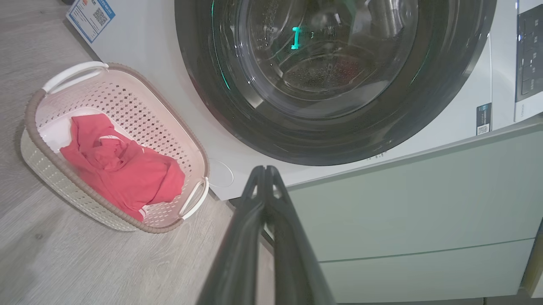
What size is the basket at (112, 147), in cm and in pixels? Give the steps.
Actual span ≈ 30.1 cm
Edges: (47, 82), (184, 219)
Span in the image = sqrt((184 - 47)^2 + (219 - 82)^2) = 194 px
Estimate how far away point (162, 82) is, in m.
0.477
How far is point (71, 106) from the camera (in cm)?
39.2
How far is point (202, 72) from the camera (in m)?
0.404
